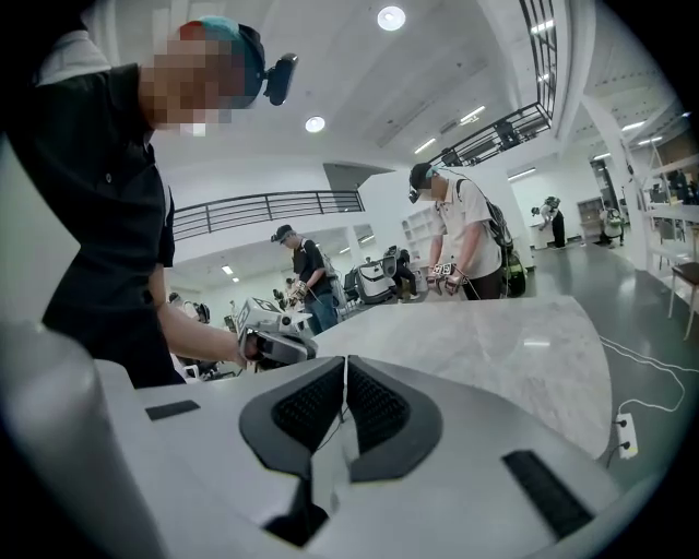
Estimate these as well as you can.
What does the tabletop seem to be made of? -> It seems to be made of marble or a similar stone.
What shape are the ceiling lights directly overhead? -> Round
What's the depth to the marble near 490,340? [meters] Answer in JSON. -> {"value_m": 0.40}
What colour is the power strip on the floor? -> The power strip is white.
